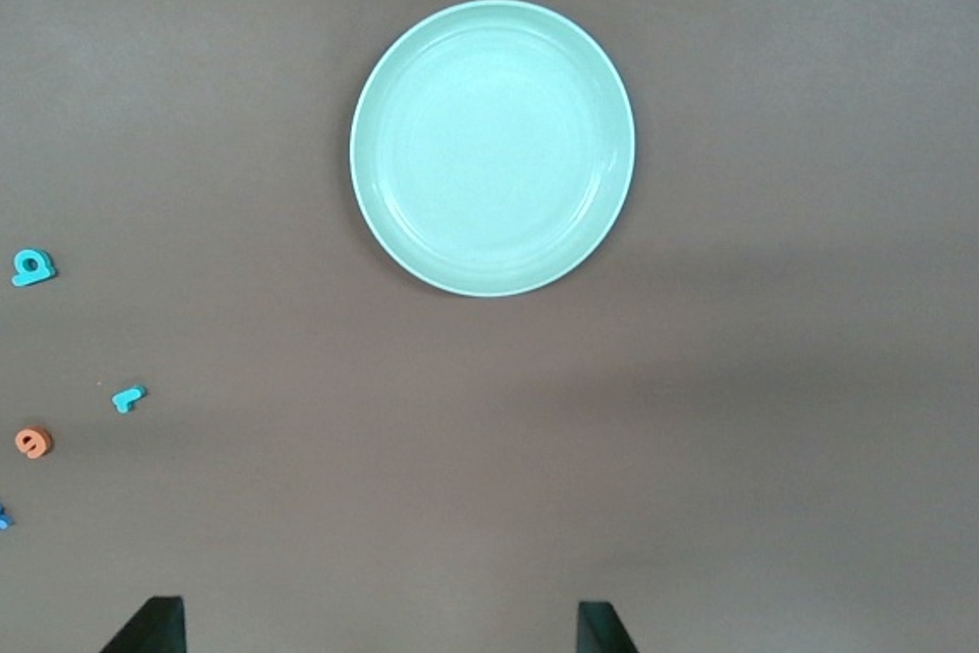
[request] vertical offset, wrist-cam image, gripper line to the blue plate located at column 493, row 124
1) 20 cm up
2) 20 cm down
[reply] 1
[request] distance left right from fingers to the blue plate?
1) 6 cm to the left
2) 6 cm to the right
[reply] 2
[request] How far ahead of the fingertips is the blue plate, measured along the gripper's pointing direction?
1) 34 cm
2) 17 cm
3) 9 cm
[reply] 1
